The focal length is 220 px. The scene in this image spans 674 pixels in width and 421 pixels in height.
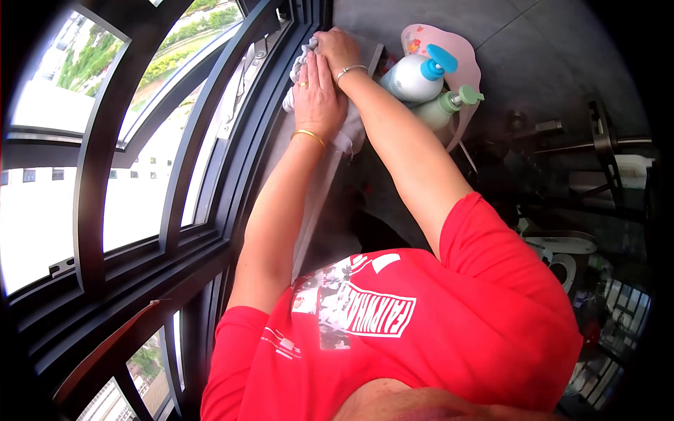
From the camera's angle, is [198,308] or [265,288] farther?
[198,308]

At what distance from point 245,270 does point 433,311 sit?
0.215 metres

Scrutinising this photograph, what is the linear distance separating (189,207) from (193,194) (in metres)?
0.029

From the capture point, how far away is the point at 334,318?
0.753ft

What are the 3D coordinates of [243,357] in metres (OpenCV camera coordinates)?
(-0.082, 0.135, 0.164)

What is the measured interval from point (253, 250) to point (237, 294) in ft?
0.192

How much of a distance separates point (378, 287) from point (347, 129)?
0.280 m

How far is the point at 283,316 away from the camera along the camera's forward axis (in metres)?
0.219

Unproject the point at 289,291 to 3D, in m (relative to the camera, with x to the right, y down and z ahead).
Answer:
(-0.051, 0.097, 0.265)

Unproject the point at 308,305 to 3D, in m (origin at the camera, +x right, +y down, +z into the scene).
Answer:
(-0.023, 0.105, 0.239)

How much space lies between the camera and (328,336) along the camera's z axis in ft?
0.635

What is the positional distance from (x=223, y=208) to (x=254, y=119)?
6.63 inches

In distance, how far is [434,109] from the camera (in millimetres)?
302

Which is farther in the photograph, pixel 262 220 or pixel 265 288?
pixel 262 220

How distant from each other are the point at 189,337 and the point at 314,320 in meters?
0.345

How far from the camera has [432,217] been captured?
0.793ft

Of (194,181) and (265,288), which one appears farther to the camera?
(194,181)

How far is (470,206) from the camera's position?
18.3 centimetres

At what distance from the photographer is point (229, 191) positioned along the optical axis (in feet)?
1.179

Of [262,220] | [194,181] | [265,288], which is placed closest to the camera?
[265,288]

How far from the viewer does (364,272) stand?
267 millimetres

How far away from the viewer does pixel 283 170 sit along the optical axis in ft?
1.013

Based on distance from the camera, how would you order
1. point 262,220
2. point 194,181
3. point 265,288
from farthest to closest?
point 194,181 → point 262,220 → point 265,288
